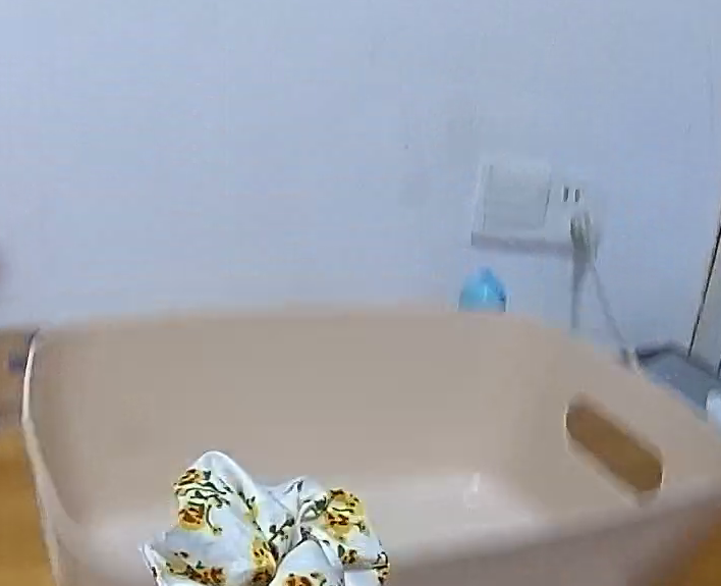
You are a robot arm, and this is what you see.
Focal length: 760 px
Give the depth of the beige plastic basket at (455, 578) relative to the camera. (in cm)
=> ~22.0 cm
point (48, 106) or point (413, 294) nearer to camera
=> point (48, 106)
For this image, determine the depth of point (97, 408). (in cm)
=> ~35.7 cm
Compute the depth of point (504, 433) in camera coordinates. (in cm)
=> ~46.2 cm
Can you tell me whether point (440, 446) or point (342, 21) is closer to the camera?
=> point (440, 446)
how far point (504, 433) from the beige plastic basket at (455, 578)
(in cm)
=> ~24.9 cm
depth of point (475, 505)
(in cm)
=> ~45.1 cm
